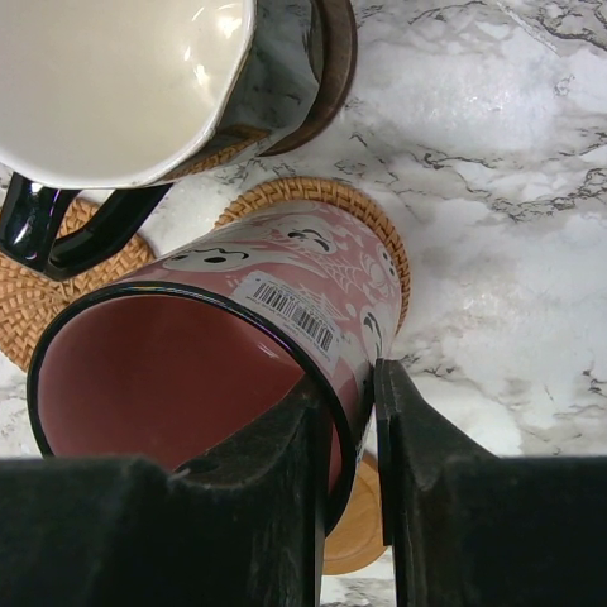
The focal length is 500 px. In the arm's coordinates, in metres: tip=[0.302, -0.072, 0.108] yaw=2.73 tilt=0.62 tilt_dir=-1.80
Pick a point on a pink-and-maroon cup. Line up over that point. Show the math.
Pink-and-maroon cup: at (163, 361)
Spot straight below the gripper: (355, 366)
Error right in the image ~ -0.067 m
Error up in the image ~ -0.006 m
Image right, in the arm's axes = (cos(yaw), sin(yaw)) = (cos(2.73), sin(2.73)) = (-0.916, 0.400)
Image up, in the arm's axes = (-sin(yaw), cos(yaw)) = (-0.400, -0.916)
Move = error right * image right + error up * image up = -0.067 * (-0.916, 0.400) + (-0.006) * (-0.400, -0.916) = (0.064, -0.021) m
Goal = tip + move = (0.302, -0.072) + (0.064, -0.021) = (0.366, -0.093) m
Length of the move = sqrt(0.064**2 + (-0.021)**2) = 0.067 m
Lined up already (within 0.02 m)? 0.067 >= 0.02, so no
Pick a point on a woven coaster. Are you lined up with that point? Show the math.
Woven coaster: at (17, 302)
Spot straight below the gripper: (355, 366)
Error right in the image ~ -0.192 m
Error up in the image ~ -0.011 m, after correcting for the viewing angle (in raw pixels, the point is above the landing spot)
Image right, in the arm's axes = (cos(yaw), sin(yaw)) = (cos(2.73), sin(2.73)) = (-0.916, 0.400)
Image up, in the arm's axes = (-sin(yaw), cos(yaw)) = (-0.400, -0.916)
Move = error right * image right + error up * image up = -0.192 * (-0.916, 0.400) + (-0.011) * (-0.400, -0.916) = (0.180, -0.067) m
Goal = tip + move = (0.302, -0.072) + (0.180, -0.067) = (0.482, -0.139) m
Length of the move = sqrt(0.180**2 + (-0.067)**2) = 0.192 m
Lined up (within 0.02 m)? 0.192 >= 0.02, so no
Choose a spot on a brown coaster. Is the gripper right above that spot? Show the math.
Brown coaster: at (354, 544)
Spot straight below the gripper: (355, 366)
Error right in the image ~ -0.016 m
Error up in the image ~ -0.148 m
Image right, in the arm's axes = (cos(yaw), sin(yaw)) = (cos(2.73), sin(2.73)) = (-0.916, 0.400)
Image up, in the arm's axes = (-sin(yaw), cos(yaw)) = (-0.400, -0.916)
Move = error right * image right + error up * image up = -0.016 * (-0.916, 0.400) + (-0.148) * (-0.400, -0.916) = (0.074, 0.129) m
Goal = tip + move = (0.302, -0.072) + (0.074, 0.129) = (0.376, 0.057) m
Length of the move = sqrt(0.074**2 + 0.129**2) = 0.149 m
Lined up (within 0.02 m)? 0.149 >= 0.02, so no
